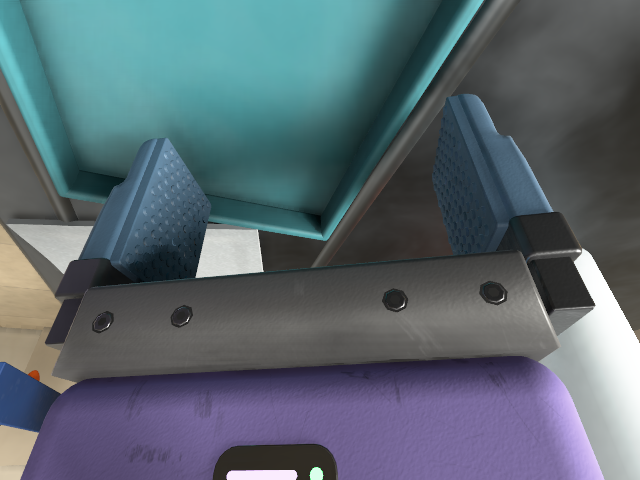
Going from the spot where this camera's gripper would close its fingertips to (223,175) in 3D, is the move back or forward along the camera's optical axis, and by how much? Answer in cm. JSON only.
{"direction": "forward", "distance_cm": 2.3}

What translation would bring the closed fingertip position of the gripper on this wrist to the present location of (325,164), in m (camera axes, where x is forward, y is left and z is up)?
(0.019, -0.006, 0.002)

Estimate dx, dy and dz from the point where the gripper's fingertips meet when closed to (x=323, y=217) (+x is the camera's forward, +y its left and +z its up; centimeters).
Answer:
(4.2, -0.6, -1.9)

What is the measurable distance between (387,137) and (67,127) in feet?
0.395

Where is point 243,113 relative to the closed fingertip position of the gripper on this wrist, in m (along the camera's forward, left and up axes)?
(-0.004, 0.024, 0.016)

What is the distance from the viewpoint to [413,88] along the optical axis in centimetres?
10.2

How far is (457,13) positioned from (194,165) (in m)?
0.111

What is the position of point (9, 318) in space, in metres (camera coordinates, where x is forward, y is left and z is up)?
(2.436, 2.271, -0.574)

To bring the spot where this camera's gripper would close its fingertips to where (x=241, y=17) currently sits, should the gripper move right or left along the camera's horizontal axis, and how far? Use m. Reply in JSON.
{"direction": "left", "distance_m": 0.019}

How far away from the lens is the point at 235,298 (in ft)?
0.226

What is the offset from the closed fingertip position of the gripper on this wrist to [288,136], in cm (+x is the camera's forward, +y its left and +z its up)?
(0.5, 0.9, 1.0)

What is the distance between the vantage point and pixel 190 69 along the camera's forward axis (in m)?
0.109

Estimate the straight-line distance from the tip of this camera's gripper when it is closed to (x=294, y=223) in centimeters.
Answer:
4.6

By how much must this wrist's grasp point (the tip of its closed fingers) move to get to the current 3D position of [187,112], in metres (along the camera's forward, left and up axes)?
(-0.005, 0.045, 0.016)

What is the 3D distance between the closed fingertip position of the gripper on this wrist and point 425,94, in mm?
66

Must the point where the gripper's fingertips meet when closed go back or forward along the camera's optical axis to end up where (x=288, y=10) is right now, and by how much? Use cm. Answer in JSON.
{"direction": "back", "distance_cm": 3.2}

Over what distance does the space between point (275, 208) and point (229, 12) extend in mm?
87

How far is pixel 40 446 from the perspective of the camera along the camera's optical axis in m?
0.058

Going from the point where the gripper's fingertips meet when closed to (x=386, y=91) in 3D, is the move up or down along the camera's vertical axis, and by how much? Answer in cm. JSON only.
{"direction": "up", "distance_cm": 2.2}

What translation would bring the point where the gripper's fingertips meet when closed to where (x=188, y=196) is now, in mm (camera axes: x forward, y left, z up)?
(1, 47, -14)
